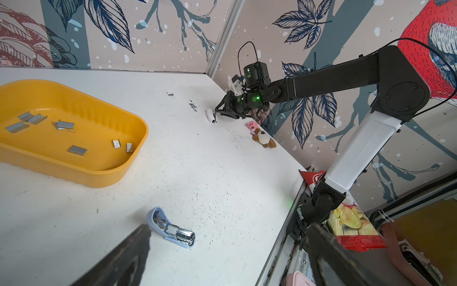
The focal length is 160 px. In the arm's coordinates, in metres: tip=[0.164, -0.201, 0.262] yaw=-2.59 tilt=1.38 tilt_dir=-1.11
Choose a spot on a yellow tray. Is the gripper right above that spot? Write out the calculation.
Yellow tray: pixel (113, 124)
Where the gripper would land: below the picture
Error right in the picture ≈ -0.191 m
Error up in the picture ≈ 0.283 m
Picture right, in the arm's axes = (cos(yaw), sin(yaw)) = (cos(-2.59), sin(-2.59)) = (-0.852, -0.524)
Picture up, in the arm's axes = (-sin(yaw), cos(yaw)) = (0.524, -0.852)
Move = error right × picture right + error up × picture up = -0.191 × (-0.852, -0.524) + 0.283 × (0.524, -0.852) = (0.311, -0.141) m
New position = tip + move = (0.164, -0.201) + (0.311, -0.141) = (0.475, -0.342) m
Length of the move = √(0.311² + (-0.141)²) = 0.341 m
Lined up (within 0.02 m)? 0.341 ≥ 0.02, so no
